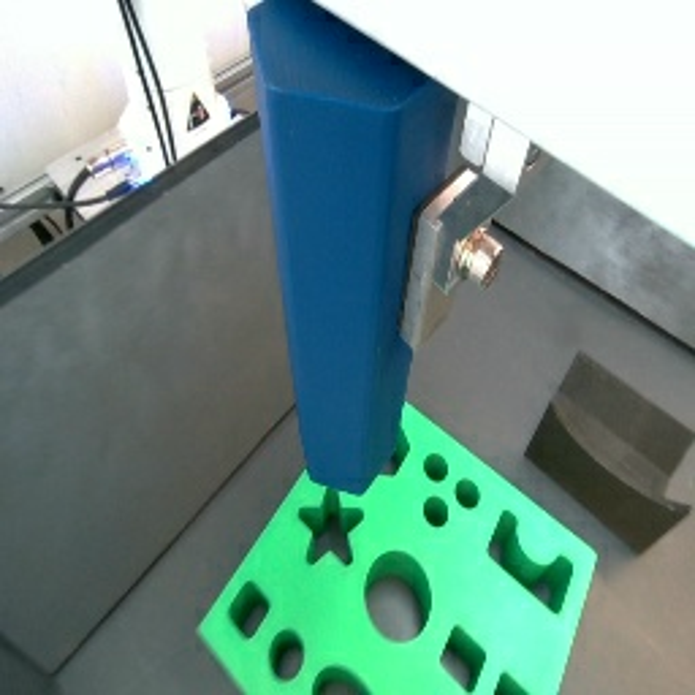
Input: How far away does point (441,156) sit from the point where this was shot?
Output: Estimated at 11.2 cm.
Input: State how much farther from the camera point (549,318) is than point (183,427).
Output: I'd say 12.7 cm.
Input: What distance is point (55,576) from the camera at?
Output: About 34.9 cm from the camera.
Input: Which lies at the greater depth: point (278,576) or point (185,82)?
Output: Point (185,82) is deeper.
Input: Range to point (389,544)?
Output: 35.3 cm from the camera.
